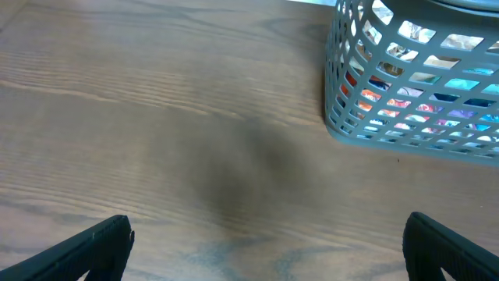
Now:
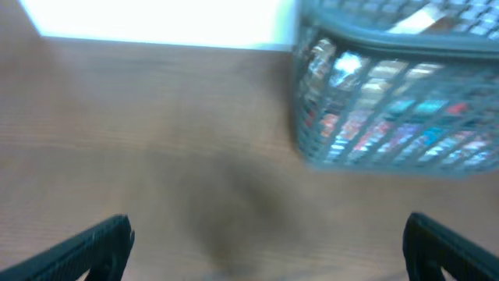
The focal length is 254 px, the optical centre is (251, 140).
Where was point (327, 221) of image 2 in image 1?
[351, 199]
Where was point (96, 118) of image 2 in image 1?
[116, 68]
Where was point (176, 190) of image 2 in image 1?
[196, 152]
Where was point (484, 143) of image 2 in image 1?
out of view
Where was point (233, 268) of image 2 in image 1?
[249, 236]
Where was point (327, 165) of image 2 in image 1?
[359, 140]
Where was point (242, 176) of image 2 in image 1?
[266, 143]
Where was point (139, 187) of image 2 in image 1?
[158, 146]
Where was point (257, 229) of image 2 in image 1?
[277, 200]
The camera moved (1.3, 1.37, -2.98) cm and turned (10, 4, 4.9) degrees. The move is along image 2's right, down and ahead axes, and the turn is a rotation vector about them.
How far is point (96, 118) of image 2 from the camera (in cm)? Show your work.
In image 1: (116, 68)
Lens distortion: small
Without the rotation = (116, 68) rotated by (-10, -4, -4.9) degrees = (93, 125)
Disparity in y = 125 - 118 = 7 px, too small to triangulate
Depth by eye: about 48.6 cm
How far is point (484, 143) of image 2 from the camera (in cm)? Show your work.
In image 1: out of view, so can't triangulate
Depth by eye: about 35.7 cm
